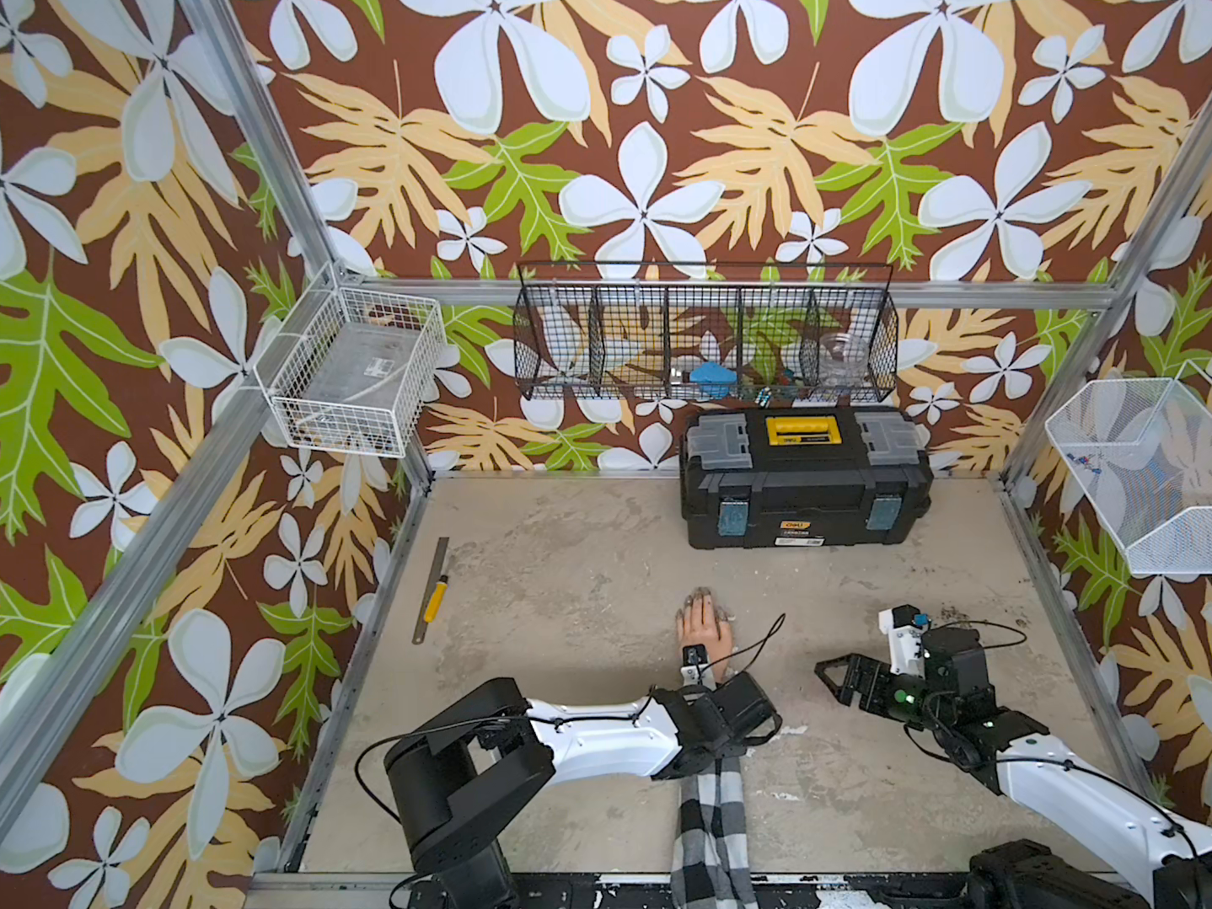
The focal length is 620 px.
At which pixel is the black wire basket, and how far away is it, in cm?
(762, 332), 99.5 cm
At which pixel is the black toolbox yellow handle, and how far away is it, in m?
(813, 475), 0.990 m
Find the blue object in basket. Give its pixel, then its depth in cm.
(710, 376), 96.2 cm
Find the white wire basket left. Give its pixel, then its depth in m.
(350, 371), 0.868 m
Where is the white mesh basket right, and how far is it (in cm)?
(1184, 480), 83.1 cm
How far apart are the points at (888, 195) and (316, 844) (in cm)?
116.4
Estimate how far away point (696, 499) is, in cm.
99.9
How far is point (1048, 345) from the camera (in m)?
1.050
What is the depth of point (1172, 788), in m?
0.871
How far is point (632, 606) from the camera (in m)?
1.044
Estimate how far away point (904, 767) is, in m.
0.871
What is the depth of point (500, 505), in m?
1.201
